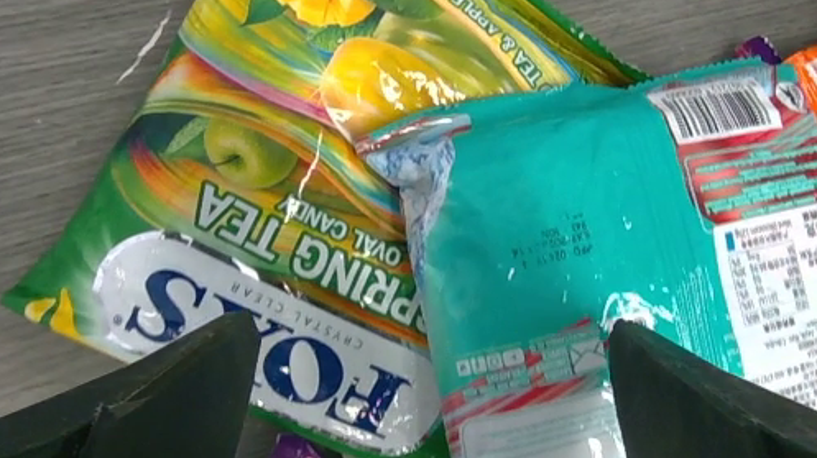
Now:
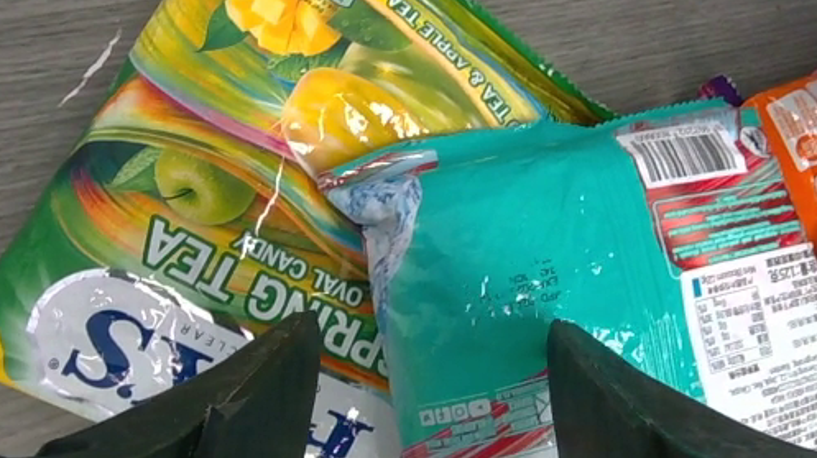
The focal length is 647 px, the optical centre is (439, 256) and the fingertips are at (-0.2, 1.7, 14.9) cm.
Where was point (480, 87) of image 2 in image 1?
[512, 52]
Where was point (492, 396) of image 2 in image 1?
[525, 346]
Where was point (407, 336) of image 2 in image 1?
[443, 290]
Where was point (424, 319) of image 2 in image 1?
[460, 273]
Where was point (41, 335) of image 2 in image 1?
[106, 294]
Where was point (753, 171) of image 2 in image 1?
[789, 126]
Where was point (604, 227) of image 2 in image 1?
[634, 183]
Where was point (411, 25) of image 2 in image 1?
out of view
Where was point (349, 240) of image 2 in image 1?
[387, 202]
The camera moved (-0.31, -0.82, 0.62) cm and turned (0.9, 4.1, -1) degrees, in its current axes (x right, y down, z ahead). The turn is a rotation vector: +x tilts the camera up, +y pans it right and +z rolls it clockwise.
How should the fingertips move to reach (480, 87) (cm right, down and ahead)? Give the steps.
Same point in image 1: (512, 52)
Lens distortion: small
Corrected for the turn = (512, 52) rotated by (-0.9, -4.1, 1) degrees = (469, 65)
Disparity in y = 65 - 87 = -22 px
Pixels from centre = 65 - 256 = -191 px
Depth = (focal length * move down - pixels from centre * move ahead) / disparity = (647 * (-0.82) - (-191) * 0.62) / (-22) = (-530.54 - (-118.42)) / (-22) = -412.12 / (-22) = 18.7 cm
Right of the camera = (x - centre x) * depth / focal length = (480 - 439) * 18.7 / 647 = 1.2 cm
Down from the camera = (y - centre y) * depth / focal length = (87 - 256) * 18.7 / 647 = -4.9 cm
Offset = (right, down, depth) - fingertips = (1.2, -4.9, 18.7) - (-0.2, 1.7, 14.9) = (1.4, -6.6, 3.8) cm
If I closed now, would that point be between the fingertips? no
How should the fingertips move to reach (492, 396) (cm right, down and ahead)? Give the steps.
Same point in image 1: (525, 346)
Lens distortion: small
Corrected for the turn = (525, 346) rotated by (-0.9, -4.1, 1) degrees = (477, 357)
Disparity in y = 357 - 396 = -39 px
Pixels from centre = 357 - 256 = 101 px
Depth = (focal length * move down - pixels from centre * move ahead) / disparity = (647 * (-0.82) - 101 * 0.62) / (-39) = (-530.54 - 62.62) / (-39) = -593.16 / (-39) = 15.2 cm
Right of the camera = (x - centre x) * depth / focal length = (492 - 439) * 15.2 / 647 = 1.2 cm
Down from the camera = (y - centre y) * depth / focal length = (396 - 256) * 15.2 / 647 = 3.3 cm
Offset = (right, down, depth) - fingertips = (1.2, 3.3, 15.2) - (-0.2, 1.7, 14.9) = (1.4, 1.6, 0.3) cm
If I closed now, would that point be between the fingertips? maybe
